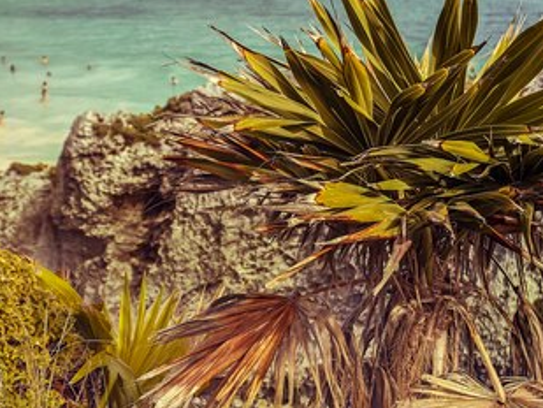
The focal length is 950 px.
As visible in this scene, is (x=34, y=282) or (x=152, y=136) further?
(x=152, y=136)

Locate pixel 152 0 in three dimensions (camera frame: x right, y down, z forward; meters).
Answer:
(-7.68, -13.05, 60.55)

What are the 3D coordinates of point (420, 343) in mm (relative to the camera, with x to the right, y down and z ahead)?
(724, 677, 4669)

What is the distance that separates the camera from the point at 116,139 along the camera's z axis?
7.78 metres

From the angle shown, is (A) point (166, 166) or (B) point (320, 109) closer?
(B) point (320, 109)

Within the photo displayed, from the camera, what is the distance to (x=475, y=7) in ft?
14.5

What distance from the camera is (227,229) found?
25.0 feet

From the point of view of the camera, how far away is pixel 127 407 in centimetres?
507

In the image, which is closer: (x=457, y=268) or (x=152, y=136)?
(x=457, y=268)

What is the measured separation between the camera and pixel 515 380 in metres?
4.53

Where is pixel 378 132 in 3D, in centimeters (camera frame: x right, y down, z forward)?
(49, -33, 441)

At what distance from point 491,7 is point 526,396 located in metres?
56.3

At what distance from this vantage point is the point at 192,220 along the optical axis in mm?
7670

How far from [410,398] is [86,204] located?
4049mm

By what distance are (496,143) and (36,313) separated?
2498 mm

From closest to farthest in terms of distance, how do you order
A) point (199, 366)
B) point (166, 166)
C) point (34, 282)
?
point (199, 366) < point (34, 282) < point (166, 166)

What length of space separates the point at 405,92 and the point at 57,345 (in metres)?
2.28

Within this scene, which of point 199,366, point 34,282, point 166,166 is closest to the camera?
point 199,366

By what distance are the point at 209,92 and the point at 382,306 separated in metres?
3.46

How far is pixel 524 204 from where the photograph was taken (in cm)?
417

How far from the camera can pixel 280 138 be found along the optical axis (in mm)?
4569

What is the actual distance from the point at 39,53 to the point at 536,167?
35.3m

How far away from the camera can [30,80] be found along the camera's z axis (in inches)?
1241
